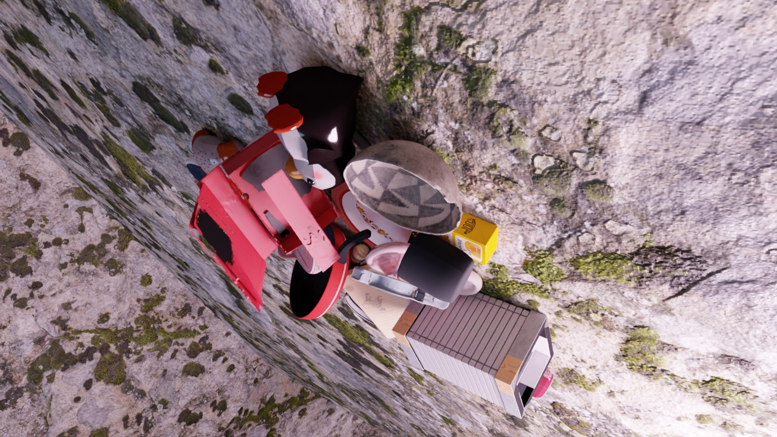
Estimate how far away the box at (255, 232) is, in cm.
98.6
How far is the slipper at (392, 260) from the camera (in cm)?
98.8
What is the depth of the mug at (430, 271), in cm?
88.4
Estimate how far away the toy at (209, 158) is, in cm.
120.7
